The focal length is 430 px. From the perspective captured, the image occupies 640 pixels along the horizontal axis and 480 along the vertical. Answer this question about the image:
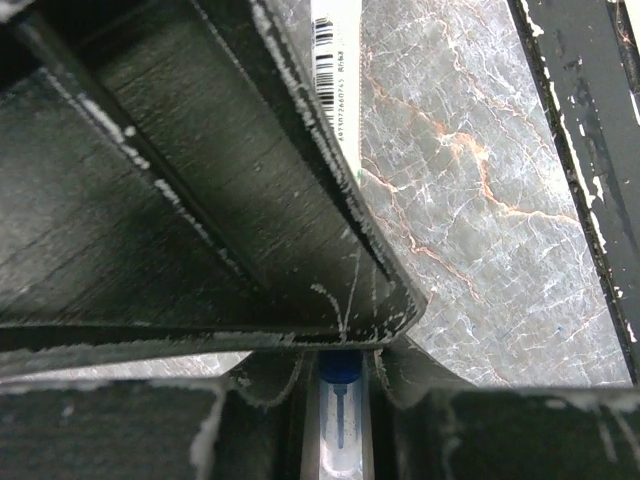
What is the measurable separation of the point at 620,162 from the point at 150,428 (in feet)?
0.990

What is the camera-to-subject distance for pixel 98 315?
0.064 metres

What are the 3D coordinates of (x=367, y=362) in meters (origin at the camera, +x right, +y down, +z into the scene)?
(0.009, 0.024, 0.084)

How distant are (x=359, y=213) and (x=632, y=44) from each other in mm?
254

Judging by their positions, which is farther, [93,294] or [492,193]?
[492,193]

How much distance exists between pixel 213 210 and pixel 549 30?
26.3 cm

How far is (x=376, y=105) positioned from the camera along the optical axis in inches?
11.70

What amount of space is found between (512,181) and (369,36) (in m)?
0.135

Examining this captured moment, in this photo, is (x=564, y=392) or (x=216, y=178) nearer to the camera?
(x=564, y=392)

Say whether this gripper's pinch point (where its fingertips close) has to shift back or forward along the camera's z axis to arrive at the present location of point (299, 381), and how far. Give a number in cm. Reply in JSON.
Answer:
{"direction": "back", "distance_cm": 7.5}

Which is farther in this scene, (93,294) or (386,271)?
(386,271)

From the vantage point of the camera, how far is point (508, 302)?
0.307 meters

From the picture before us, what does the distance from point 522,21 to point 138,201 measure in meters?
0.268

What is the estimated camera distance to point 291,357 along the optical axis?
0.287 ft

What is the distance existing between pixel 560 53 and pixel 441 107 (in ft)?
0.246

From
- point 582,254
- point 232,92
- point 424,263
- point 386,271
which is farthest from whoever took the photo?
point 424,263

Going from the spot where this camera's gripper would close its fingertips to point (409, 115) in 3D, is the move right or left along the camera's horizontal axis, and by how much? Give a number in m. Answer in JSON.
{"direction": "right", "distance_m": 0.053}

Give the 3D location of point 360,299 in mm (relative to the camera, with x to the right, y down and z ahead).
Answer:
(8, 12, 83)

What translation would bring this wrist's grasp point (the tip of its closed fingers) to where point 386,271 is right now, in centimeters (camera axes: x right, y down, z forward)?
(0.5, -1.3, -6.5)

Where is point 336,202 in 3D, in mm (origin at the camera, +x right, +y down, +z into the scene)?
(3, -6, 75)

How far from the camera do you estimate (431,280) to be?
324 mm

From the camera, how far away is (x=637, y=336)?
0.280 m

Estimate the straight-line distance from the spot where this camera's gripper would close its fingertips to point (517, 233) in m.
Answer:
0.192

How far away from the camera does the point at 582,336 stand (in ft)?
0.967

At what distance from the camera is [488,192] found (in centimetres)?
28.8

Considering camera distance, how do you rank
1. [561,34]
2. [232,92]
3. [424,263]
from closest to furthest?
[232,92], [561,34], [424,263]

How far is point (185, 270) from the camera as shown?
0.067 m
